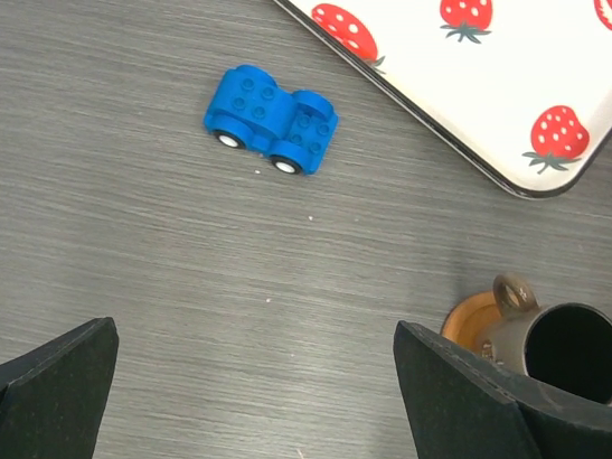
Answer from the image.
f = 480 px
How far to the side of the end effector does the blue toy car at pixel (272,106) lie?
0.4 inches to the right
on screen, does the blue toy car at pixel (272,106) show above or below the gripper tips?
above
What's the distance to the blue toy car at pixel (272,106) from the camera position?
~14.0 inches
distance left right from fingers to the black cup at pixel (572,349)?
8.3 inches to the right
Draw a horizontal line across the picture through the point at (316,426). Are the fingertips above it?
yes
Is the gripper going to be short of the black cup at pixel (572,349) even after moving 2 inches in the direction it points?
yes
